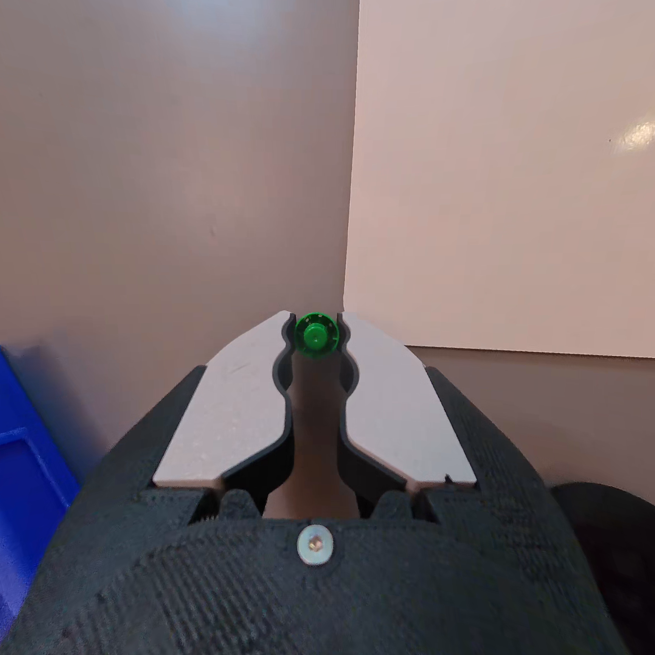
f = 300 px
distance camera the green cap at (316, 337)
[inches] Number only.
4.6
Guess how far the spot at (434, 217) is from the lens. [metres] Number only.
0.144
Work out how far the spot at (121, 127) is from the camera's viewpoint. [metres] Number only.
0.153
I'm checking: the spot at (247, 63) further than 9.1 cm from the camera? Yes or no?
yes
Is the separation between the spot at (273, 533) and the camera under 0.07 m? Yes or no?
yes
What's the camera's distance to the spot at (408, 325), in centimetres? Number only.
14.6
